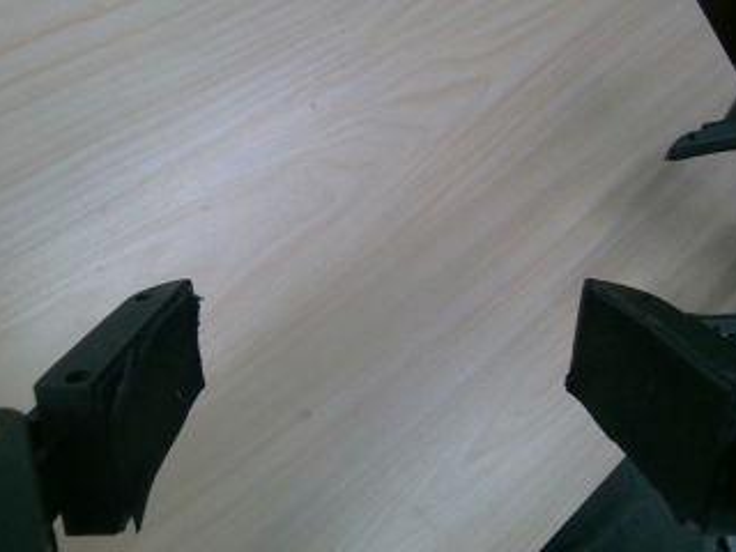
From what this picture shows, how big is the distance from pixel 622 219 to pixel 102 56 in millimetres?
315

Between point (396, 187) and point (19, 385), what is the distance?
20.6 centimetres

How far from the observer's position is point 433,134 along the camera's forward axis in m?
0.288

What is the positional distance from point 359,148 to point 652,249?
20.9cm

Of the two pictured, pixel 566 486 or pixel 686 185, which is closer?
pixel 566 486

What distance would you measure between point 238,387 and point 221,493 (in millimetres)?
51

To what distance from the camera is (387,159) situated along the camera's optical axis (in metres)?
0.277

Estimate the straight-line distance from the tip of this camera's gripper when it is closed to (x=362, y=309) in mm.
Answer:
152

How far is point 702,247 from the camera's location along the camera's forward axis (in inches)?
14.02

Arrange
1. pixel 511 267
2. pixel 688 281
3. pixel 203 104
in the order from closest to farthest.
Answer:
pixel 203 104 < pixel 511 267 < pixel 688 281

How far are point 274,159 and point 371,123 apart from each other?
0.194 ft

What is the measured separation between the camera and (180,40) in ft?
0.790

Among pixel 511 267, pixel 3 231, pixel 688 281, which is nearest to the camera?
pixel 3 231

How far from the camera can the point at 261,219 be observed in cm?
25.0

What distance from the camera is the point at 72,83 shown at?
0.728 feet

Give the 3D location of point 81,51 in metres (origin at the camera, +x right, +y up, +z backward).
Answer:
(-0.134, 0.105, -0.224)

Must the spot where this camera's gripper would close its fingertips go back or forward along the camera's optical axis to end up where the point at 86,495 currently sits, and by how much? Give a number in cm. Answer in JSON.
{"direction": "back", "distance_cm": 4.9}

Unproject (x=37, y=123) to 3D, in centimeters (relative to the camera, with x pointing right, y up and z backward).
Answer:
(-15.0, 6.9, -21.6)

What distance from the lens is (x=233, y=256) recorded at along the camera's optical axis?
244mm

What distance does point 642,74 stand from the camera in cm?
34.6

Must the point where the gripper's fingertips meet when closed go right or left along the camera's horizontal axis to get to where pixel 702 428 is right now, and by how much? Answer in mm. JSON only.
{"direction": "right", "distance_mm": 43}

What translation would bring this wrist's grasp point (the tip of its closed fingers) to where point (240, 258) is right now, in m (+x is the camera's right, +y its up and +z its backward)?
(-0.066, 0.016, -0.131)

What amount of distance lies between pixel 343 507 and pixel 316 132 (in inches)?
7.70

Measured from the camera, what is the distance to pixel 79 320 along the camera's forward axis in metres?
0.217

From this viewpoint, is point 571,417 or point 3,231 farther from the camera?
point 571,417

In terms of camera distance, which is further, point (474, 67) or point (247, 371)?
point (474, 67)

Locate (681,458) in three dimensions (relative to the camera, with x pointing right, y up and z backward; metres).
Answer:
(0.045, -0.026, -0.074)
